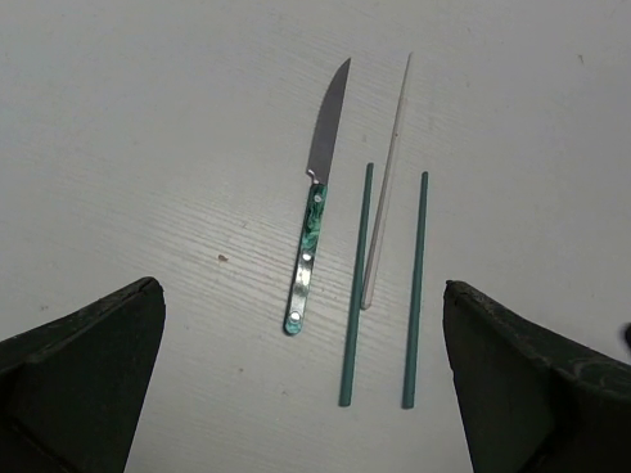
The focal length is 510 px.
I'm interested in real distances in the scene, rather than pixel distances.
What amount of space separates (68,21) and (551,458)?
42.3cm

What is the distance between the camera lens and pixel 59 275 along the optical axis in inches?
13.22

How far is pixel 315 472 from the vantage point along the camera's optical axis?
345mm

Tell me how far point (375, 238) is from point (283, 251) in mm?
73

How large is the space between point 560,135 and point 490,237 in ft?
0.436

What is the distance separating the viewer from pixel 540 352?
0.290 feet

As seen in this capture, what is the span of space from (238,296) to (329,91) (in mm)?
184

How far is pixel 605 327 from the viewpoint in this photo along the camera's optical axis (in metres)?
0.428

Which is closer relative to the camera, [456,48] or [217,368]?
[217,368]

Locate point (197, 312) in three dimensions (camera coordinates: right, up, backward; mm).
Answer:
(-82, -53, -351)

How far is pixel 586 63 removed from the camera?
1.623ft

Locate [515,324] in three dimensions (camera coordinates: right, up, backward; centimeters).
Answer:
(4.2, -1.8, -10.5)

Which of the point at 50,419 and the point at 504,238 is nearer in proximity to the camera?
the point at 50,419

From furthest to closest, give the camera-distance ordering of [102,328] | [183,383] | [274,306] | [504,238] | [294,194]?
[504,238]
[294,194]
[274,306]
[183,383]
[102,328]

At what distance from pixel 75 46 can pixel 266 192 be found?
0.588ft

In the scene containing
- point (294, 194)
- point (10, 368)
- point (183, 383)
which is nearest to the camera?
point (10, 368)

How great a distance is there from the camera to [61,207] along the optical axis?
13.62 inches

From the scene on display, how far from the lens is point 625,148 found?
0.481 m

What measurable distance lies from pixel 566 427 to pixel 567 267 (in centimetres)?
40.2

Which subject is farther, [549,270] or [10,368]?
[549,270]

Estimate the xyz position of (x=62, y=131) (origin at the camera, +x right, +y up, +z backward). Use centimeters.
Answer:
(-18.0, 7.5, -35.8)

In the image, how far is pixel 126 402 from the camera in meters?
0.122

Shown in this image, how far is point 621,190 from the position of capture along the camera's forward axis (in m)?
0.467
